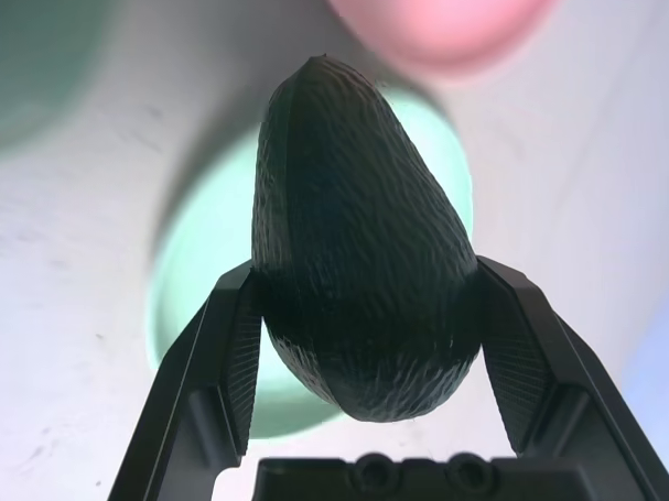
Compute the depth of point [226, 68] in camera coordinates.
15.5 centimeters
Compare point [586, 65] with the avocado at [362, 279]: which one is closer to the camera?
the avocado at [362, 279]
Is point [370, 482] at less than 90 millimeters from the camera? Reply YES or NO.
YES
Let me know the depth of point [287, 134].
9.3 centimeters
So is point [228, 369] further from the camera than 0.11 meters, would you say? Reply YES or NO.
NO
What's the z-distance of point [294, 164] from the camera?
9.2 centimeters
